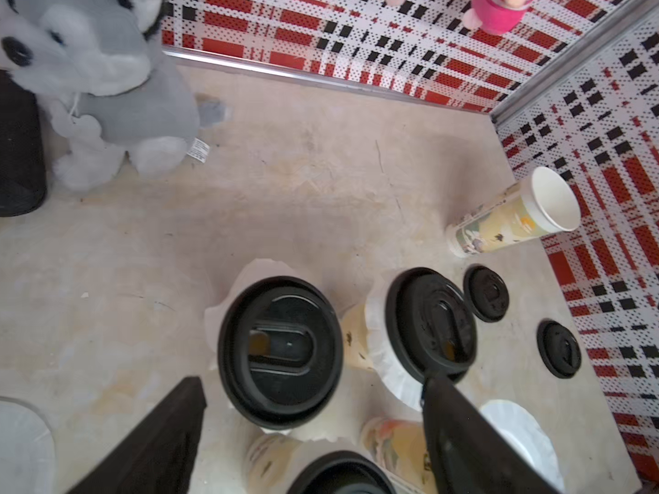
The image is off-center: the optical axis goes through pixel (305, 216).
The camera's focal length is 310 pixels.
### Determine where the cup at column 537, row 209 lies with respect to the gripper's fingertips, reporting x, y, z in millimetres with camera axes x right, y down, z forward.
289, -59, 301

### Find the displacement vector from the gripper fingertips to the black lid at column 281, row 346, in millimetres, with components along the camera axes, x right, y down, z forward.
-20, 28, 103

